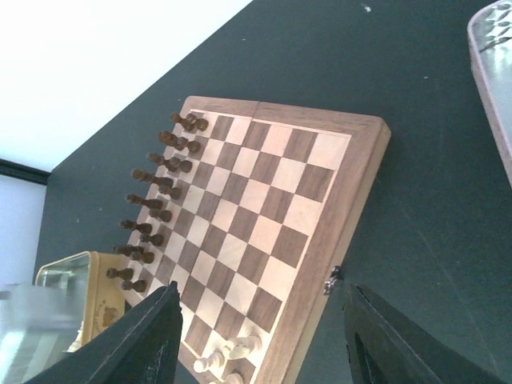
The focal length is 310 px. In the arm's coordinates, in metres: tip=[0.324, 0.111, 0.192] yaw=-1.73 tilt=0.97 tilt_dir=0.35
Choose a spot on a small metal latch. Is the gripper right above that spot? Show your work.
Small metal latch: pixel (332, 279)
Where the gripper would land: (403, 304)
Offset right in the picture ~ -0.051 m
Offset up in the picture ~ 0.020 m
Picture right, in the arm's axes = (cos(yaw), sin(yaw)) = (cos(-1.73), sin(-1.73)) = (-0.159, -0.987)
Picture up, in the arm's axes = (-sin(yaw), cos(yaw)) = (0.987, -0.159)
Move = offset right * picture right + offset up * picture up = -0.051 * (-0.159, -0.987) + 0.020 * (0.987, -0.159) = (0.028, 0.047) m
New position = tip + move = (0.324, 0.111) + (0.028, 0.047) = (0.352, 0.158) m
Length of the move = sqrt(0.028**2 + 0.047**2) = 0.055 m
Lined up (within 0.02 m)? 0.055 >= 0.02, so no
